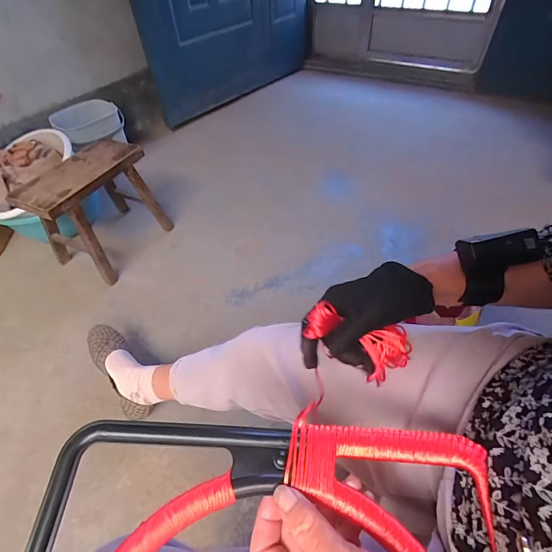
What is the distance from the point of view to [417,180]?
1.622 m

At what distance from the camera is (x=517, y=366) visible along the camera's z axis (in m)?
0.319

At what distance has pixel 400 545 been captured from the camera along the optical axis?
0.746 feet

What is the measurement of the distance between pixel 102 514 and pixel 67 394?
32.7 cm

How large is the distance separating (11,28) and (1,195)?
65.1 centimetres

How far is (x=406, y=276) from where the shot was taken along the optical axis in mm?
345

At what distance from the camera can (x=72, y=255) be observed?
1.126 metres

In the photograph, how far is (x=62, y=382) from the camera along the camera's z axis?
2.789ft

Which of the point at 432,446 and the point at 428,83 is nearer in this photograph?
the point at 432,446

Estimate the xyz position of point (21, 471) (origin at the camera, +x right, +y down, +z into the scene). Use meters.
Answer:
(-0.574, 0.441, 0.747)

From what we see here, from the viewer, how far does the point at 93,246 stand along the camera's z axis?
965 mm

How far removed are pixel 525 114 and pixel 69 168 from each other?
1.716 meters

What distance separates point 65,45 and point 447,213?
1738 millimetres

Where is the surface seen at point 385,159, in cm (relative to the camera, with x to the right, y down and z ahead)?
(55.8, -59.8, 167.8)

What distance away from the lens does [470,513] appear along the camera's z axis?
25.6cm

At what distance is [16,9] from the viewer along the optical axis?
3.802 feet

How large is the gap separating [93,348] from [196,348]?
25.0cm

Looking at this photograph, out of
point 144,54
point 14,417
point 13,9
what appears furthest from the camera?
point 144,54

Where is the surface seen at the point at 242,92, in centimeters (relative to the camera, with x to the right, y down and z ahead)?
(-18.4, -101.9, 180.5)

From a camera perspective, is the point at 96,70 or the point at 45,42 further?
the point at 96,70

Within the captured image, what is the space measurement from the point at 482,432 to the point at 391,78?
6.558 feet

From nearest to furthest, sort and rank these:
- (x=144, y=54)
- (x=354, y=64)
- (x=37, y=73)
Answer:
1. (x=37, y=73)
2. (x=144, y=54)
3. (x=354, y=64)
